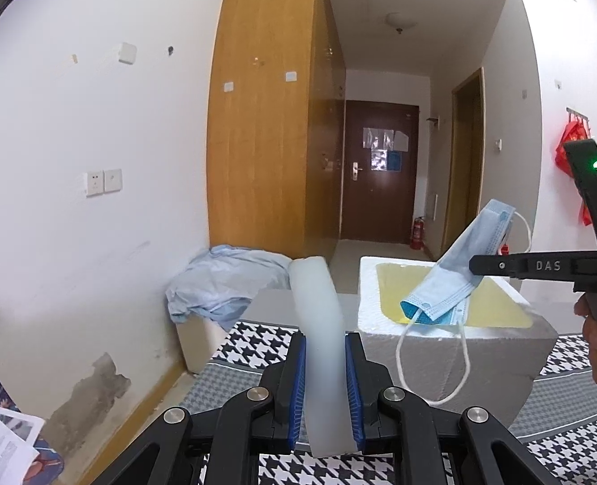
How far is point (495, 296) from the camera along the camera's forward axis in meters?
0.247

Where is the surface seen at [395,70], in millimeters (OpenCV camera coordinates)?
(1302, -2521, 3236)

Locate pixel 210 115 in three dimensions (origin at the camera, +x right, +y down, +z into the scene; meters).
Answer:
(-0.524, -0.745, 1.438)

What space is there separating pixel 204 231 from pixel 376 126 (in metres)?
3.010

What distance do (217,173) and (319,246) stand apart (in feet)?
3.148

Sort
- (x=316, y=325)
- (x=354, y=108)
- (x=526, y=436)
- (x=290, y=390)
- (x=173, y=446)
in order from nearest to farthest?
1. (x=173, y=446)
2. (x=290, y=390)
3. (x=316, y=325)
4. (x=526, y=436)
5. (x=354, y=108)

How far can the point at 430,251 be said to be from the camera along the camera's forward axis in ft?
10.592

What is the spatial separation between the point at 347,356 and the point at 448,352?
109mm

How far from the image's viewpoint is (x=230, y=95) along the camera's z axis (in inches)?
54.47

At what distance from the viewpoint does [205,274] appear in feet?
4.332

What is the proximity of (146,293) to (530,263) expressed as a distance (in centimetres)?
128.5

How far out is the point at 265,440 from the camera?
0.204 ft

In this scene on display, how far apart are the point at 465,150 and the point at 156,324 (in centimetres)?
297.0

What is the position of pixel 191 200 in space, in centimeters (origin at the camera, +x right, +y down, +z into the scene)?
(-58.3, -23.6, 141.5)

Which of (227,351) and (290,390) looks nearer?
(290,390)

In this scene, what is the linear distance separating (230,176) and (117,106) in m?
0.793

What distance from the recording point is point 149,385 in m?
1.041

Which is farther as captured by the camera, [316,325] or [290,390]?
[316,325]

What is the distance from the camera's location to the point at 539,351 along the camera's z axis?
0.145 m

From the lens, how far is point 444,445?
0.055m

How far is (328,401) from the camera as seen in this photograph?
102mm

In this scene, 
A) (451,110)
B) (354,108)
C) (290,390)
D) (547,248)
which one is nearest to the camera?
(290,390)

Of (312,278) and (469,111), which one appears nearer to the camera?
(312,278)
